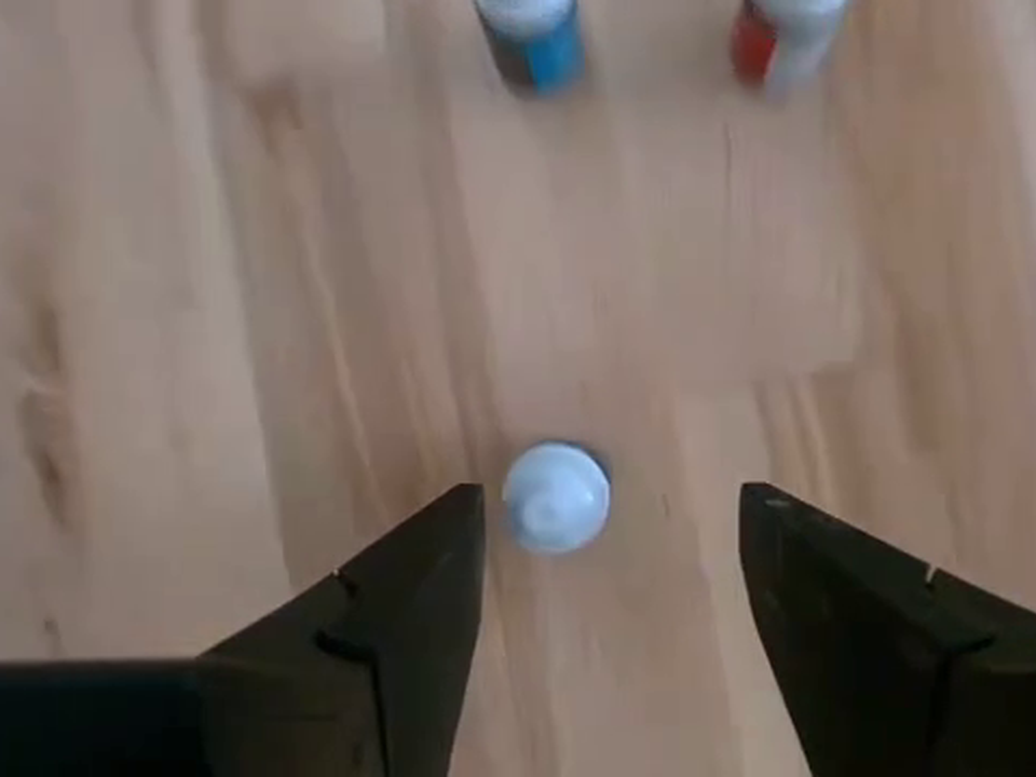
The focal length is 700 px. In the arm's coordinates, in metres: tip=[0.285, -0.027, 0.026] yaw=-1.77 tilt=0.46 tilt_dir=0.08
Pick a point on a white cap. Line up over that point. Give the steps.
White cap: pixel (557, 482)
Where the gripper would land: (629, 493)
Gap right in the picture ~ -0.012 m
Gap up in the picture ~ 0.003 m
Picture right, in the arm's axes = (cos(yaw), sin(yaw)) = (cos(-1.77), sin(-1.77)) = (-0.198, -0.980)
Picture up, in the arm's axes = (-sin(yaw), cos(yaw)) = (0.980, -0.198)
Move = gap right * picture right + gap up * picture up = -0.012 * (-0.198, -0.980) + 0.003 * (0.980, -0.198) = (0.005, 0.011) m
Target = tip + move = (0.285, -0.027) + (0.005, 0.011) = (0.290, -0.016) m
Distance to move = sqrt(0.005**2 + 0.011**2) = 0.012 m
Lined up before the move (within 0.02 m)? 0.012 < 0.02, so yes
